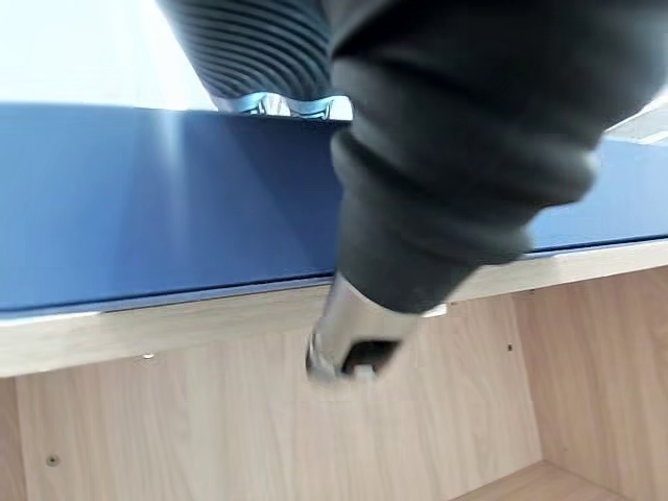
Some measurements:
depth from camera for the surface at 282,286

4.0 inches

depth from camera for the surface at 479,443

17.8 inches

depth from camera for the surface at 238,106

4.3 inches

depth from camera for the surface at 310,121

4.1 inches

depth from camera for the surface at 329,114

4.4 inches

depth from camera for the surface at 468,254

2.8 inches

